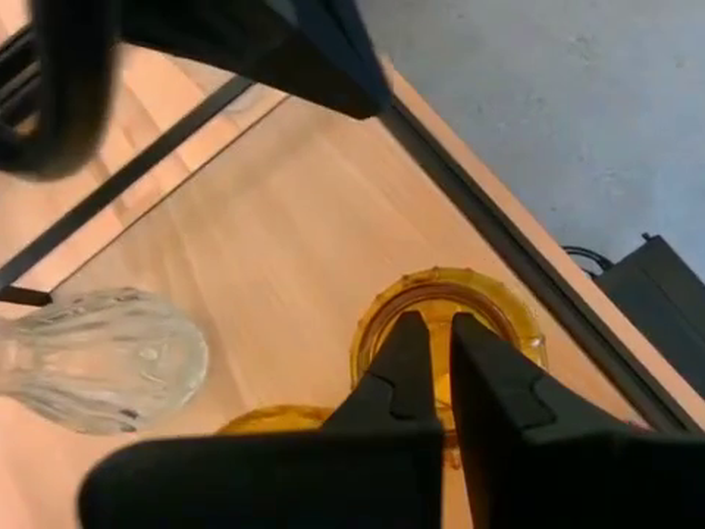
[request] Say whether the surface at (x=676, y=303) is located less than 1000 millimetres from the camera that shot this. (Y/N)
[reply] Y
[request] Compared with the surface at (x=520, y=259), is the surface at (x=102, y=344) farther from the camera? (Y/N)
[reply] N
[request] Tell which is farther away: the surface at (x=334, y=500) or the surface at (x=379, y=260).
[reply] the surface at (x=379, y=260)
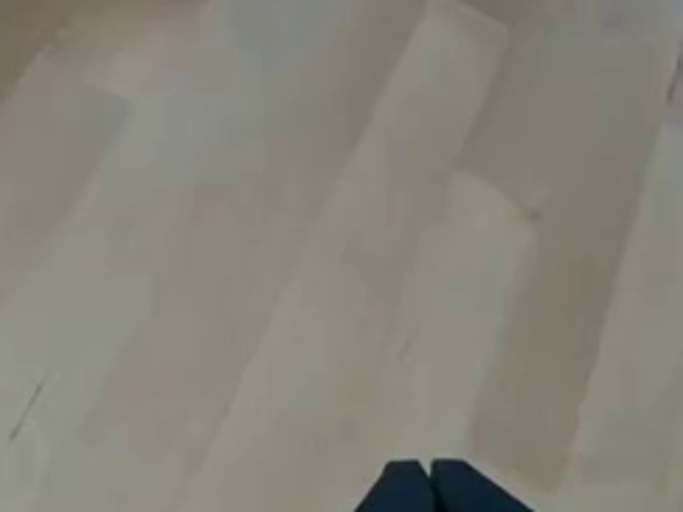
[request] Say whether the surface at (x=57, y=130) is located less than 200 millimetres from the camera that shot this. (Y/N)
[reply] N
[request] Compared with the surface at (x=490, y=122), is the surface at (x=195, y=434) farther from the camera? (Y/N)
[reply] N
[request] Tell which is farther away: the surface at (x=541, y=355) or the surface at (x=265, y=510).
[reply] the surface at (x=541, y=355)
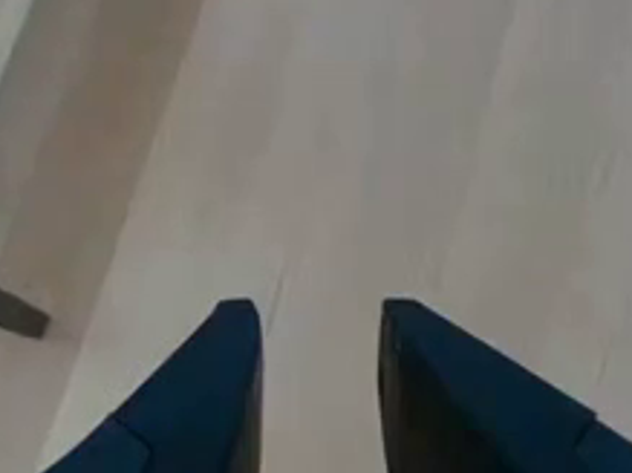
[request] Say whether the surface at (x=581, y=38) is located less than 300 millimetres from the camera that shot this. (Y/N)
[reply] N
